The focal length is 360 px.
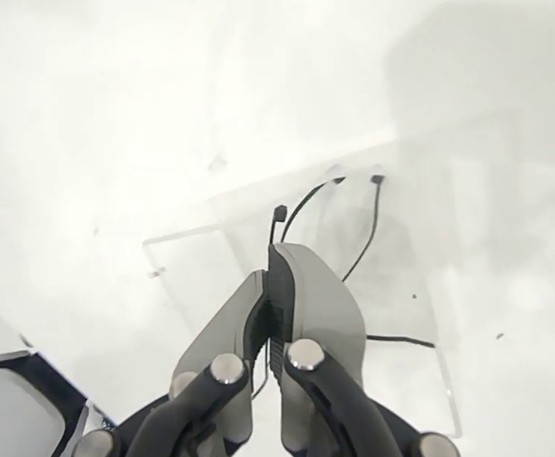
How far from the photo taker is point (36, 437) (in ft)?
1.39

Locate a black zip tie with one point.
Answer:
[277,215]

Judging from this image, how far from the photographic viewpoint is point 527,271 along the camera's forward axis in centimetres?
12.0

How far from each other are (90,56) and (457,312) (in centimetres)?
18.0

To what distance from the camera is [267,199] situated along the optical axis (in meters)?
0.15

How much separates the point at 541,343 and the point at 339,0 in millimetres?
134

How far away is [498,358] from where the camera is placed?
137 millimetres

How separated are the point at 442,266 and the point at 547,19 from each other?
7.6cm

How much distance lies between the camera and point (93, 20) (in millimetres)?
143

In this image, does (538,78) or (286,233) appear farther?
(286,233)

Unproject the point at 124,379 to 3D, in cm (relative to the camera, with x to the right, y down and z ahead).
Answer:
(-11.4, 11.6, 25.9)

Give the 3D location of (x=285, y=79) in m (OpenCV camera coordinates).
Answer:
(0.004, -0.050, 0.125)

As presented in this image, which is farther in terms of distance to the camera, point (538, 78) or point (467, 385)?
point (467, 385)

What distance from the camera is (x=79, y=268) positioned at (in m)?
0.22

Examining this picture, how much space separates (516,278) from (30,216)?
0.829 ft

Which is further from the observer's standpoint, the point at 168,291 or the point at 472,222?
the point at 168,291

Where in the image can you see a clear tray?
[407,375]

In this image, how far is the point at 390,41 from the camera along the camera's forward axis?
0.361 feet

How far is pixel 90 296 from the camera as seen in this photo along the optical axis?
226 mm
